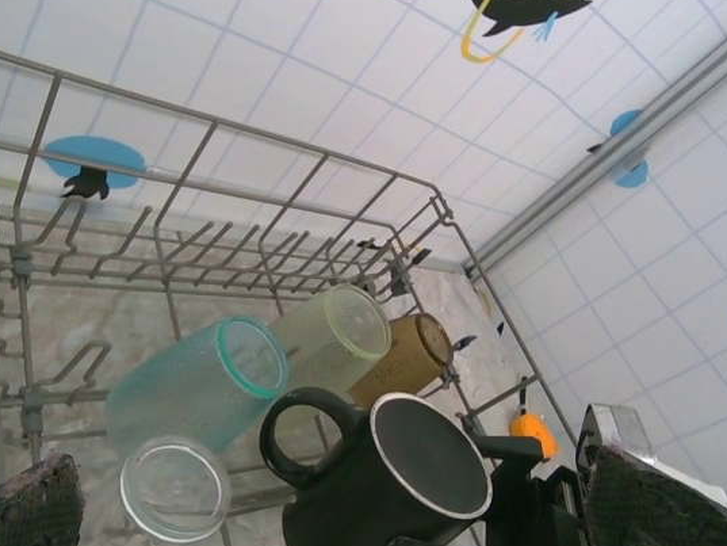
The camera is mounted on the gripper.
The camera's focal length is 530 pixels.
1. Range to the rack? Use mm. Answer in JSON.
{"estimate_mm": 383}
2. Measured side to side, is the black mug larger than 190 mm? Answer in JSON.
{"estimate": false}
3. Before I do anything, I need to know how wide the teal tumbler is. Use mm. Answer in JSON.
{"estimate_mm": 68}
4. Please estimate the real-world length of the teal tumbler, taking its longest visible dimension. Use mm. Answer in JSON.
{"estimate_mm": 119}
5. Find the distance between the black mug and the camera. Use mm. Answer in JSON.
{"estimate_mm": 259}
